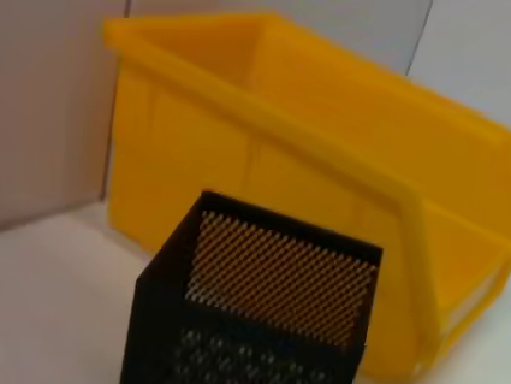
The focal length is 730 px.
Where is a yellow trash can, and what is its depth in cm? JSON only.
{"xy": [245, 107], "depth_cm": 34.0}
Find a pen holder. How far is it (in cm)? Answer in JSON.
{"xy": [254, 300], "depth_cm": 30.0}
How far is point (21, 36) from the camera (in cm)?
34.9
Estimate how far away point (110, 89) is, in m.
0.414
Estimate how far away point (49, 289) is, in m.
0.374
